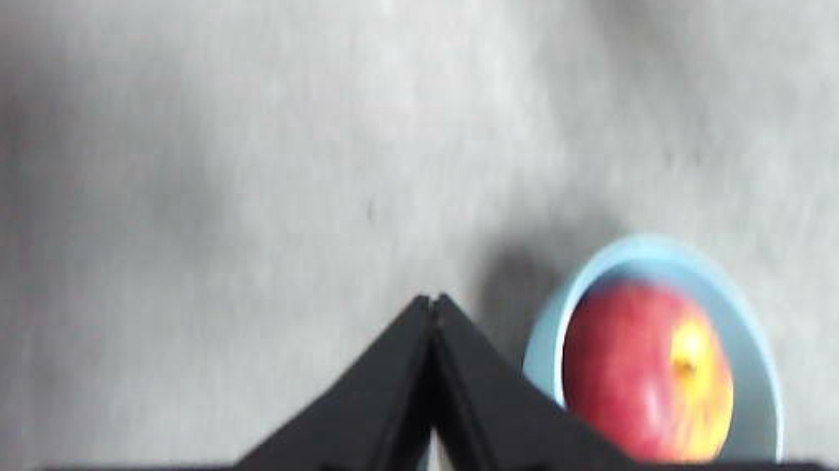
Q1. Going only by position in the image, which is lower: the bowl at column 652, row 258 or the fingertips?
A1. The fingertips.

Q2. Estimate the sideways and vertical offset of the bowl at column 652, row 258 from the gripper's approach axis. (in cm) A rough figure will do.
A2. 10 centimeters right and 8 centimeters down.

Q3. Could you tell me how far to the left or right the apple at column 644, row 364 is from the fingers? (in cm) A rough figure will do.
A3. 8 centimeters right.

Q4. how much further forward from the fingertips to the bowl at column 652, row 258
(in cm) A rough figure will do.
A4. 19 centimeters.

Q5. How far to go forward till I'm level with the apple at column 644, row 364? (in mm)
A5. 138 millimeters.

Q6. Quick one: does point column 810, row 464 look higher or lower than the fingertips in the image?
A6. Lower.

